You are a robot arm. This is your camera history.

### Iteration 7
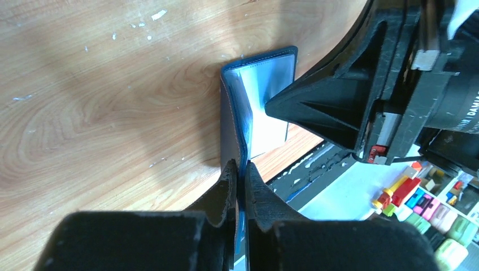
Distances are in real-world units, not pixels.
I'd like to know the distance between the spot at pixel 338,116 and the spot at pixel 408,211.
About 4.148 metres.

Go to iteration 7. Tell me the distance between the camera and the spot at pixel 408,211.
That's 3.455 metres.


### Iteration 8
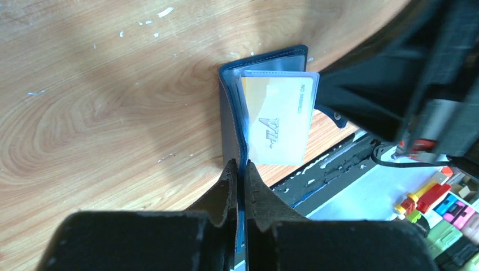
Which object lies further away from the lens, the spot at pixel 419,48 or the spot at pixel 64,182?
The spot at pixel 64,182 is the farther one.

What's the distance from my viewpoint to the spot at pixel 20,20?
I'd say 0.107 metres.

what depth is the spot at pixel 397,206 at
0.678 metres from the camera.


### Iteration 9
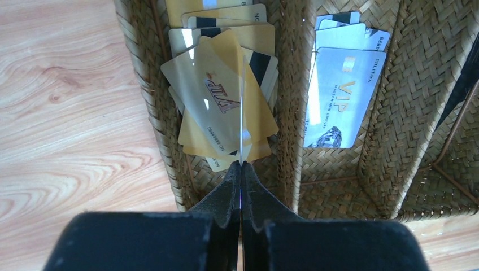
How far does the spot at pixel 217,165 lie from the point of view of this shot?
0.212 metres, roughly.

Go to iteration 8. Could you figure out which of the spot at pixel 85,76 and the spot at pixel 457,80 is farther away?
The spot at pixel 85,76 is the farther one.

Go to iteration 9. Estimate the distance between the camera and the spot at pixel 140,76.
0.114 metres.

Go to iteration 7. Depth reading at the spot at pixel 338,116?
The depth is 0.165 metres.

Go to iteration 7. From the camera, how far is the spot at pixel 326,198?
That's 0.457 metres.

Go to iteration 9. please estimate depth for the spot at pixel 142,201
Estimated at 0.242 metres.

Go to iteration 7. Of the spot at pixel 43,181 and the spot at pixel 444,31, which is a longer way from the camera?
The spot at pixel 43,181 is the more distant one.

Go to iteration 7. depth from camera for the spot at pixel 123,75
Roughly 0.139 metres.

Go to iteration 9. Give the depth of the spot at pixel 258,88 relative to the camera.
Its depth is about 0.173 metres.

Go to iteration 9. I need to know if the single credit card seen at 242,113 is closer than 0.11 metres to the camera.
no

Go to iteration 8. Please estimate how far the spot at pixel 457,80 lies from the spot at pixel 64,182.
Around 0.225 metres.

